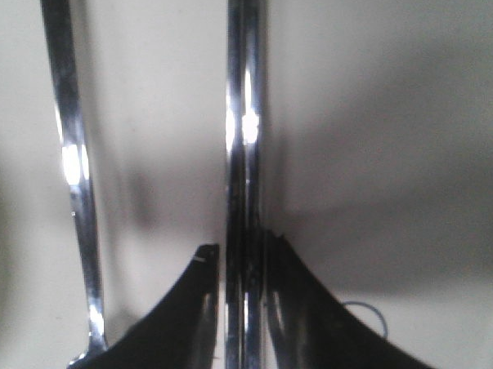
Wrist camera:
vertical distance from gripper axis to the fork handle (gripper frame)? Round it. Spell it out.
Up by four centimetres.
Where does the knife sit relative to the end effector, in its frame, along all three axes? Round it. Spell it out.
Left by zero centimetres, up by five centimetres and forward by one centimetre.
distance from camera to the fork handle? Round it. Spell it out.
Twelve centimetres.
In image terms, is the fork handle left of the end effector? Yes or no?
Yes.
